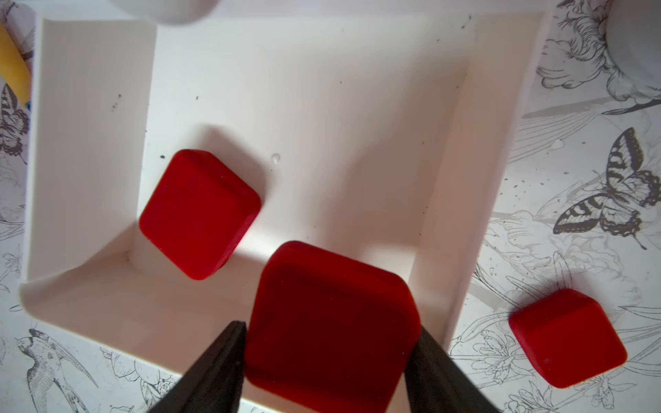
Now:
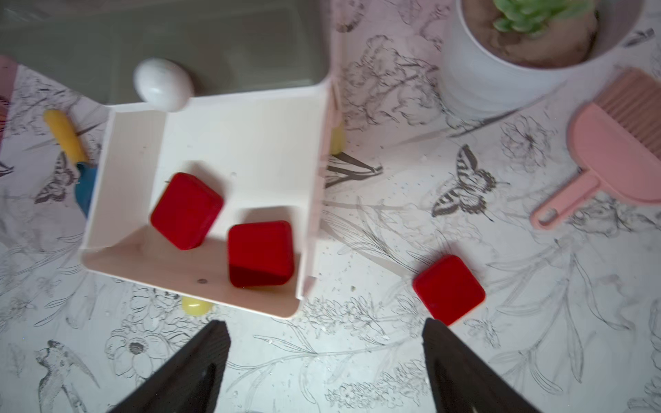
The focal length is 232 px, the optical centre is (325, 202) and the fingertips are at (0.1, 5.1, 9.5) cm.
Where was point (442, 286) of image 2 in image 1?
[565, 336]
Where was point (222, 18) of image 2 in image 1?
out of view
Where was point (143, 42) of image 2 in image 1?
out of view
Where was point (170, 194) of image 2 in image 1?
[171, 187]
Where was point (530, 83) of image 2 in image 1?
out of view
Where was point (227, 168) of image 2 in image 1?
[265, 145]
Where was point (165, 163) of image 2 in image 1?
[160, 125]
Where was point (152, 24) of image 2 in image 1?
out of view
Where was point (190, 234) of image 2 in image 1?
[207, 259]
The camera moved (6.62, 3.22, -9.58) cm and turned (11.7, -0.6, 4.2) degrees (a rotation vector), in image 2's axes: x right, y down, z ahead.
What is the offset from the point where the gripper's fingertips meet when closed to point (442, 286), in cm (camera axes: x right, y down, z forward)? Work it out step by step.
Match in image 1: (565, 336)
Lens distortion: small
With the camera's turn undone = (565, 336) rotated by (-11.7, 0.6, -4.2) degrees = (620, 388)
Parallax in x = 620 - 442 = 178 px
Pixels from centre = 620 - 325 = 295 px
Depth = (focal length × move right - pixels from centre × move ahead) / parallax = (232 × 6.62 - 295 × (-9.58)) / 178 = (1535.84 - (-2826.1)) / 178 = 4361.94 / 178 = 24.5 cm
Right of the camera ≈ 12.3 cm
Down from the camera ≈ 8.3 cm
From the fingertips = (right, down, depth) - fingertips = (12.3, 8.3, 24.5) - (0.1, 5.1, 9.5) = (12.2, 3.2, 15.0) cm
Between the fingers? no
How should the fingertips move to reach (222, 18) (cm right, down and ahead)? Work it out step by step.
Match in image 1: out of view, so can't triangulate
Depth by eye ≈ 11.8 cm
Right of the camera ≈ -5.3 cm
Down from the camera ≈ -8.8 cm
From the fingertips = (right, down, depth) - fingertips = (-5.3, -8.8, 11.8) - (0.1, 5.1, 9.5) = (-5.4, -13.9, 2.3) cm
Between the fingers? no
